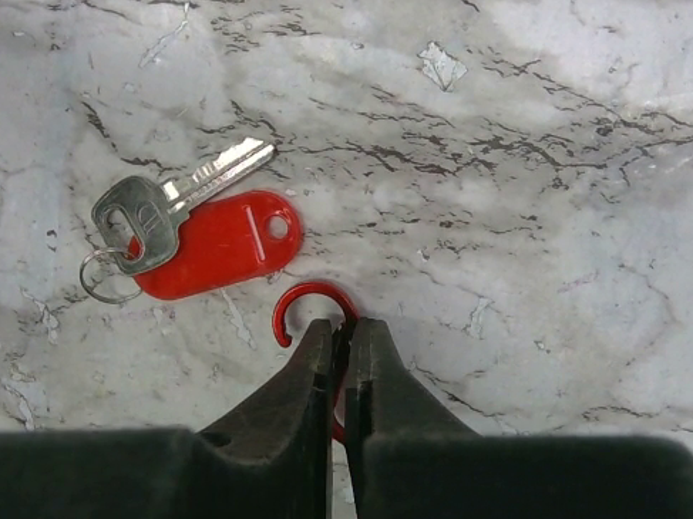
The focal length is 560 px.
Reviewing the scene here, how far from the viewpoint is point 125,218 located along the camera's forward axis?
0.153 m

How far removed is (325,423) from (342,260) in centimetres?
7.3

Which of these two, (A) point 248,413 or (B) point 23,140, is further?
(B) point 23,140

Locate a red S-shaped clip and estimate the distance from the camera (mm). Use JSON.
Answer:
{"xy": [310, 287], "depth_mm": 151}

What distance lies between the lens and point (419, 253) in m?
0.147

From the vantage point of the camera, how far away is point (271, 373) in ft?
0.525

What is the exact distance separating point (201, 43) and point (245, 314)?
2.82 inches

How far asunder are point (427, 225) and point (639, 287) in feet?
0.189

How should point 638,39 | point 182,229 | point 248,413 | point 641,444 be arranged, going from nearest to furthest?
point 641,444
point 248,413
point 638,39
point 182,229

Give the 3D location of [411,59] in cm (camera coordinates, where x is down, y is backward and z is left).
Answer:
(-4.9, -13.6, -1.6)

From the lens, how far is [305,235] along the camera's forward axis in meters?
0.150

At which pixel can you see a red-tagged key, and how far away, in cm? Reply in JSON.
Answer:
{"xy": [218, 245], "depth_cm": 15.0}

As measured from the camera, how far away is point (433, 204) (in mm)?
143

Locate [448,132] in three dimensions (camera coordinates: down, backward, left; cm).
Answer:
(-3.2, -13.9, -2.6)

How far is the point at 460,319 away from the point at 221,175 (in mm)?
74

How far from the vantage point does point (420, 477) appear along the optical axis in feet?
0.106

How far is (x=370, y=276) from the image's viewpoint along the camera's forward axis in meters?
0.150

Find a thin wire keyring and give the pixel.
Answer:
(100, 275)

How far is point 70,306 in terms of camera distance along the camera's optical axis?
0.163m

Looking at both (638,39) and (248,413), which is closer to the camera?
(248,413)
